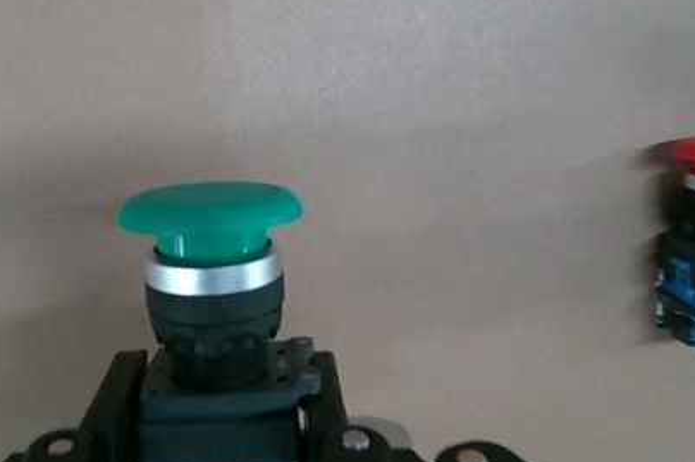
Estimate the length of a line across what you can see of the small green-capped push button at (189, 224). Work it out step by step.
Physical size ≈ 3.2 cm
Opposite edges: (121, 224), (277, 224)
Size in the image = 277 − 121 = 156 px
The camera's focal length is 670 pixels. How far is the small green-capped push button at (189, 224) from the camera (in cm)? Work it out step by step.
Depth = focal length × physical size ÷ size in the image = 670 × 3.2 ÷ 156 = 13.7 cm
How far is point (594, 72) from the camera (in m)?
0.255
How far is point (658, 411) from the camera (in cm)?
26.7
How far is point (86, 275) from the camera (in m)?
0.254
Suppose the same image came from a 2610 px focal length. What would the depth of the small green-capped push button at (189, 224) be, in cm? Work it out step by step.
Depth = focal length × physical size ÷ size in the image = 2610 × 3.2 ÷ 156 = 53.5 cm
